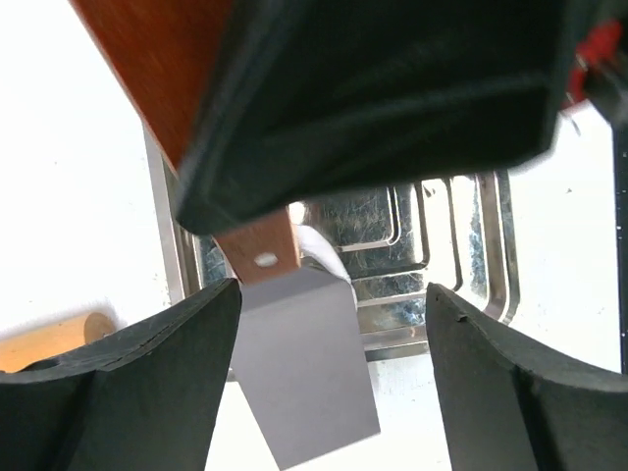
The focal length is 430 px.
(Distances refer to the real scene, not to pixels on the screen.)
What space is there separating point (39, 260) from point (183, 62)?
31.3 centimetres

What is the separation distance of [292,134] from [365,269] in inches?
10.09

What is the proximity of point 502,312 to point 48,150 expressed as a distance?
0.362 m

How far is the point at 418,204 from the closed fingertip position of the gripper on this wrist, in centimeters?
19.2

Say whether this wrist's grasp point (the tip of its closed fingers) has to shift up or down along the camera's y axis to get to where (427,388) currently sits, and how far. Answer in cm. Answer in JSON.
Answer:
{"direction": "down", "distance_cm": 10.3}

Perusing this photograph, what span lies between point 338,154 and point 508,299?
0.937ft

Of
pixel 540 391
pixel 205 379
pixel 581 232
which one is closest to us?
pixel 540 391

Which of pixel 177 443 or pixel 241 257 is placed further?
pixel 241 257

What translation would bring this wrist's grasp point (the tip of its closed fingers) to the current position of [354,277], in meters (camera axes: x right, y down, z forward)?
(0.026, 0.013, 0.176)

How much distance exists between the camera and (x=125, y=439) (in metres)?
0.078

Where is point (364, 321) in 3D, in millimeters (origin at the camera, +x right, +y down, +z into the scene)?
(40, 67, 327)

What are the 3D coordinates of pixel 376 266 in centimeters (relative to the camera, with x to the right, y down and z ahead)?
(4.9, 2.4, 32.4)

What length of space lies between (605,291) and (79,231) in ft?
1.348

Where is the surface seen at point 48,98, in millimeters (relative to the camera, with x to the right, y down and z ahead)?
(-191, -99, 322)

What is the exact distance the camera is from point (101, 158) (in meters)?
0.323

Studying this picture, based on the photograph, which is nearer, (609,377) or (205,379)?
(609,377)

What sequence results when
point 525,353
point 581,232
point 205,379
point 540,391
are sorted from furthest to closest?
point 581,232 > point 205,379 > point 525,353 > point 540,391

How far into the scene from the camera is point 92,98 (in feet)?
1.054

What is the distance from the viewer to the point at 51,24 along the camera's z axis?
31.9cm

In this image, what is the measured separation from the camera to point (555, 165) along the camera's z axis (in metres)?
0.317

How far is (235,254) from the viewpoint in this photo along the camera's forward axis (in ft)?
0.400

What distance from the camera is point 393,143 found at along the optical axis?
0.082 metres

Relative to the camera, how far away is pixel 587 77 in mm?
71

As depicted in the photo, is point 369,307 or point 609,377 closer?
point 609,377

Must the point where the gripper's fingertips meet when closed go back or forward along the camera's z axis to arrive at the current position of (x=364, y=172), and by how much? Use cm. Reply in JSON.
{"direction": "back", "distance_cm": 6.0}

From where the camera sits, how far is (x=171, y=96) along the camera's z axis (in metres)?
0.081
